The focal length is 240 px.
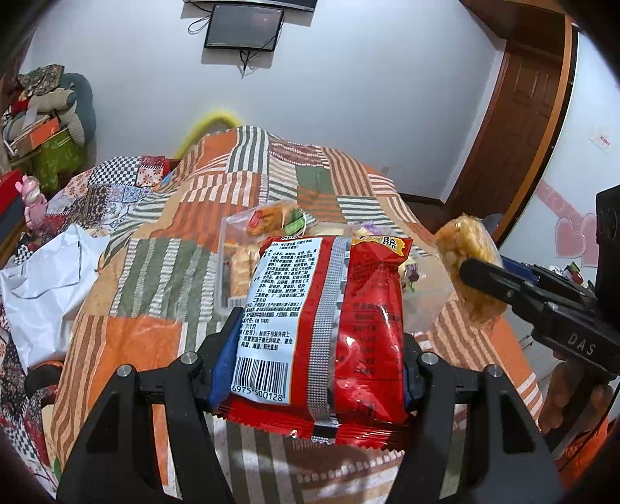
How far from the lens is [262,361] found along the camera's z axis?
0.268 ft

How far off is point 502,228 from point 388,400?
4.692ft

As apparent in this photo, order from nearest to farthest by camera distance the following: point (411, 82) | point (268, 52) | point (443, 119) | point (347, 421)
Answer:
point (347, 421) < point (268, 52) < point (411, 82) < point (443, 119)

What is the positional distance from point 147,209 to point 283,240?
43.5 centimetres

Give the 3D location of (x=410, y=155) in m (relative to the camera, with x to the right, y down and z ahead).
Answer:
(0.839, -0.796, 1.764)

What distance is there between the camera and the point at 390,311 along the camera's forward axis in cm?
8.5

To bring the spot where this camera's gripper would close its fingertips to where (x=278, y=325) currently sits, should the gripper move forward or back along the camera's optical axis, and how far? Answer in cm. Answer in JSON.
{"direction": "back", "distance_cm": 4.1}

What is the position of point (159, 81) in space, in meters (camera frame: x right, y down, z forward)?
(-0.881, -0.981, 0.906)

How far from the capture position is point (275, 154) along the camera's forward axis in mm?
616

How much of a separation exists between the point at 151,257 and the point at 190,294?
0.085m

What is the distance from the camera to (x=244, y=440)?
148 mm

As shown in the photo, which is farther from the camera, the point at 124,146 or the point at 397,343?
the point at 124,146

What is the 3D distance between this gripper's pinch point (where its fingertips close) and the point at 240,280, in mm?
106

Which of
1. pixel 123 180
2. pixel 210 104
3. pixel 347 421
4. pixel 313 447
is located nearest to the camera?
pixel 347 421

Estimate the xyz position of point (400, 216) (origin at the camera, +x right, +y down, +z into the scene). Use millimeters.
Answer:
(244, -92, 616)

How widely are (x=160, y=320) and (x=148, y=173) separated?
29.95 inches

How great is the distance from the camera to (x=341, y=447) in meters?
0.155

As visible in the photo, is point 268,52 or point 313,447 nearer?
point 313,447

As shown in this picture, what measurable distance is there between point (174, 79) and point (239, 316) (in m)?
1.519

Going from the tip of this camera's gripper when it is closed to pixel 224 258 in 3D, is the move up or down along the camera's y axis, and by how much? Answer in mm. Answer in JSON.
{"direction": "up", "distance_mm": 27}

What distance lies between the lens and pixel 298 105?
4.260ft

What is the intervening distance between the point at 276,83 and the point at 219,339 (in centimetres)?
150.0

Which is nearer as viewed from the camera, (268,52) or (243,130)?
(243,130)

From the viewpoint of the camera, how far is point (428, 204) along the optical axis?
7.262 ft

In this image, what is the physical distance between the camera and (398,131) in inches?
62.31

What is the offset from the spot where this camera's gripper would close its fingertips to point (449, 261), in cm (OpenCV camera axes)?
(9.1, -2.8, 0.8)

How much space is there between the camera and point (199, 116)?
1158 millimetres
